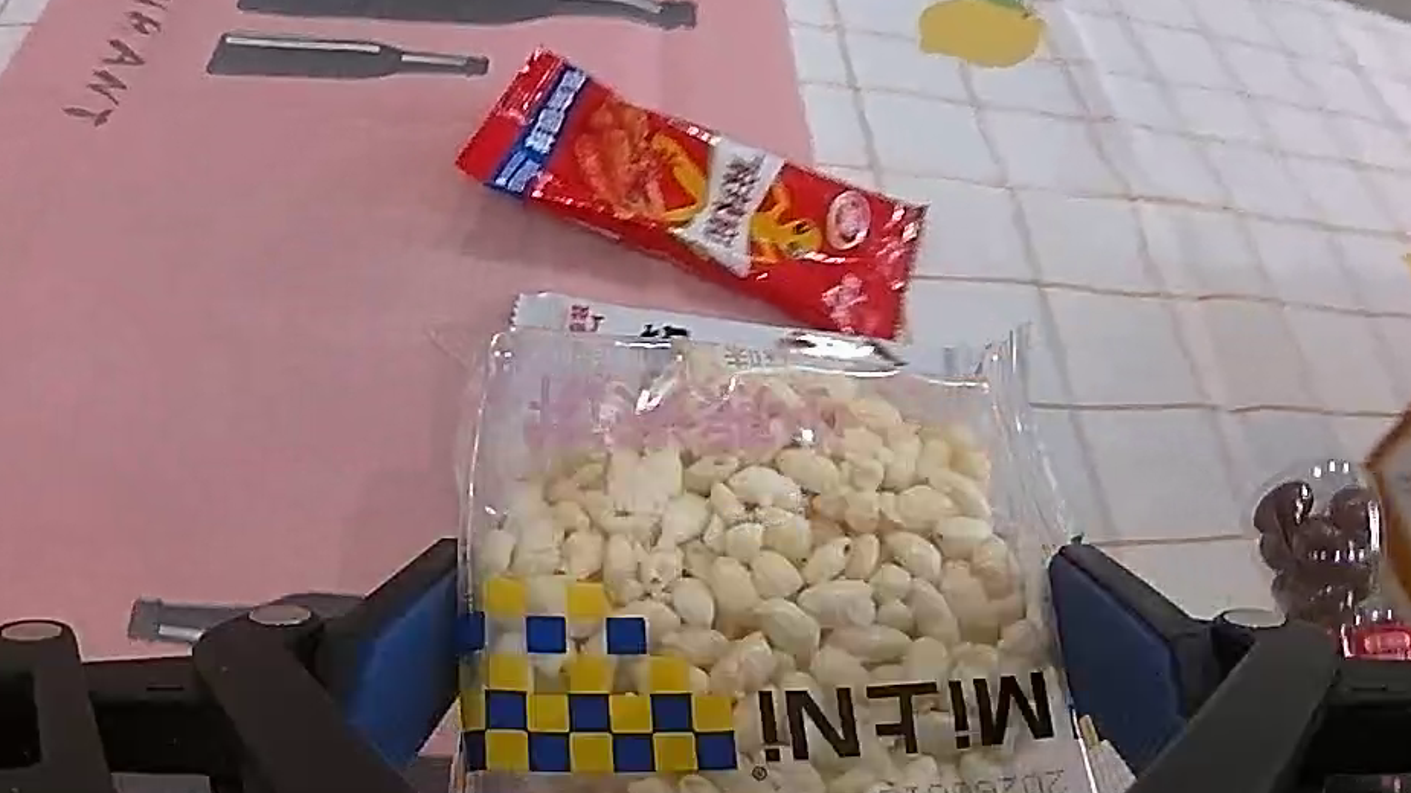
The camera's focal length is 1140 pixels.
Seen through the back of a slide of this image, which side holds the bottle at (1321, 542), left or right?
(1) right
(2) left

2

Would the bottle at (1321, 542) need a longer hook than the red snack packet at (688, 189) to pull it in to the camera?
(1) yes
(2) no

2

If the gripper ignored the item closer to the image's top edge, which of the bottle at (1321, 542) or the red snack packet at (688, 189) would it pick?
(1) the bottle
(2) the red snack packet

1

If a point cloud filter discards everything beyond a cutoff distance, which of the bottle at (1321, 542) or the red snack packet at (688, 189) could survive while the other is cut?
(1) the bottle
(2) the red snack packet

1

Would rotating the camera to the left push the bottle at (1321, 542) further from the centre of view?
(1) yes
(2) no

1

